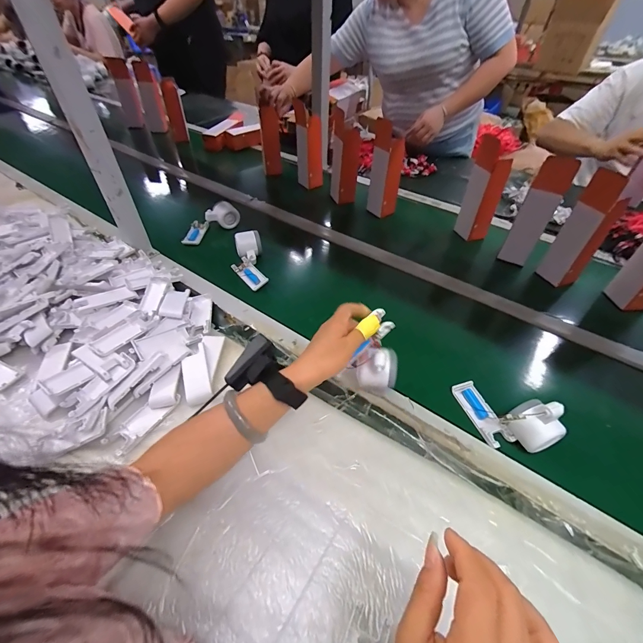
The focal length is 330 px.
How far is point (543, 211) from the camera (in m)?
0.687
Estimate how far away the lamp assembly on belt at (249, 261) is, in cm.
74.3
